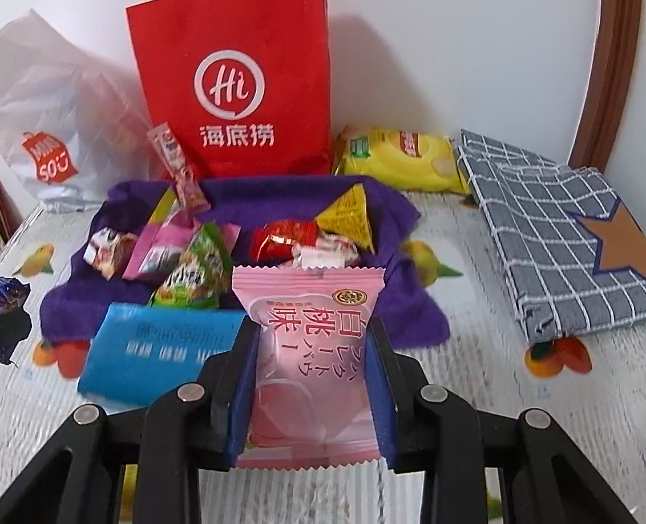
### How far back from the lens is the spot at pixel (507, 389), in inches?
10.0 inches from the camera.

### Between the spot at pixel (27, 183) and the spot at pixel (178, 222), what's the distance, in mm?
Close to 333 millimetres.

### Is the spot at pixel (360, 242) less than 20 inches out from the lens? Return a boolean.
True

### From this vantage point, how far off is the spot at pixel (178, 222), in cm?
It's about 31.4 centimetres away.

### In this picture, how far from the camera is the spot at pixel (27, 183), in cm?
Roughly 38.7 centimetres.

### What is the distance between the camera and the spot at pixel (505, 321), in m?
About 0.301 metres from the camera.

